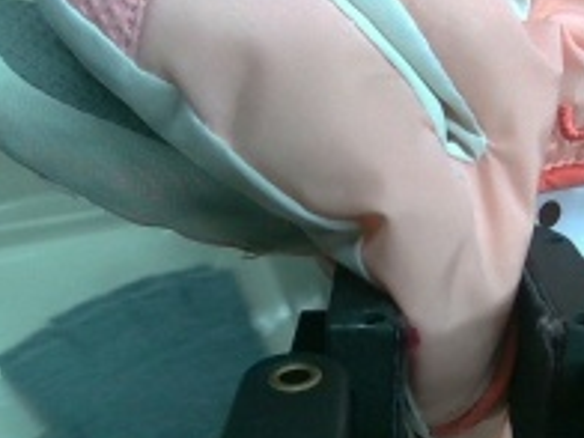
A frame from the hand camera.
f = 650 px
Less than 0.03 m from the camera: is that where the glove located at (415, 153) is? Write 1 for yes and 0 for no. 0
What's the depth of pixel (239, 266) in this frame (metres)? 0.320 m
